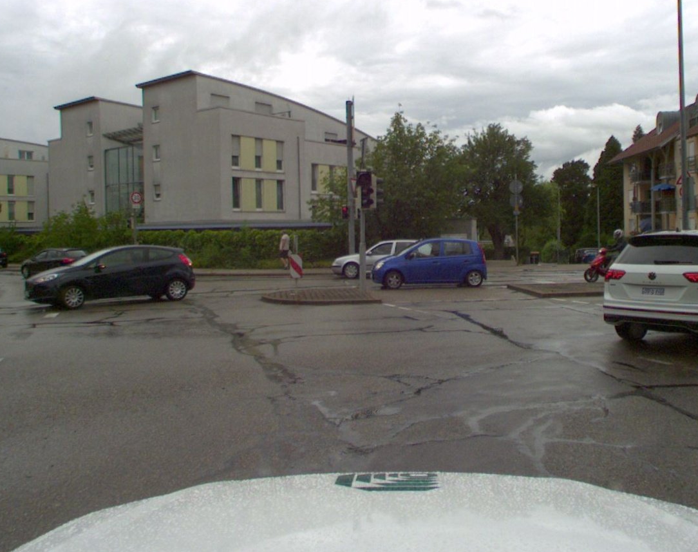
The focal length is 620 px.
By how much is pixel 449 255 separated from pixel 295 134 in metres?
30.0

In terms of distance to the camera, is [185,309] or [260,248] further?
[260,248]

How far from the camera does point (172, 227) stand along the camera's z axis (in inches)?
1690

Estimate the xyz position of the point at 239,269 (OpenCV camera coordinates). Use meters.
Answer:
(-5.33, -0.39, 31.02)

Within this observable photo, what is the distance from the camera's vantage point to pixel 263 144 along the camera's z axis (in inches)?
1711

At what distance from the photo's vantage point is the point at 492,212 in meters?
48.4

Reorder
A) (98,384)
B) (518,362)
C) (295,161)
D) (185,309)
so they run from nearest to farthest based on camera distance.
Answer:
1. (98,384)
2. (518,362)
3. (185,309)
4. (295,161)

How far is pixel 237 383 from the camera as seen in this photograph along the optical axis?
23.1ft

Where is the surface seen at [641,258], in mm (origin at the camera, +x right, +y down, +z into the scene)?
(3936, -241, 8232)

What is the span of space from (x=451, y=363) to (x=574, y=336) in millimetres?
3010

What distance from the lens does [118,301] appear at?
15.7 m

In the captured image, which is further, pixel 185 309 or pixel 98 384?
pixel 185 309

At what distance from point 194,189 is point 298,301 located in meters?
30.2

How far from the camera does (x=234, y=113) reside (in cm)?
4128

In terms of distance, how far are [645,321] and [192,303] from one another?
11.3 metres

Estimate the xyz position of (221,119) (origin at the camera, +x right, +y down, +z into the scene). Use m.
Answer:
(-8.27, -10.15, 40.56)

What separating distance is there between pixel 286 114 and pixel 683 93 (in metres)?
35.7

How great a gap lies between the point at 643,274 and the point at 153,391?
6.15m

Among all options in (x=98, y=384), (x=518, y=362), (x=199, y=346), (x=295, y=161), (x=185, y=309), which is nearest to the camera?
(x=98, y=384)

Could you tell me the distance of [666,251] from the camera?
802 centimetres

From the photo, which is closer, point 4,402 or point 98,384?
point 4,402

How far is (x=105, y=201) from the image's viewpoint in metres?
50.5

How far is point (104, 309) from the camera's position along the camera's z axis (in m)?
15.5
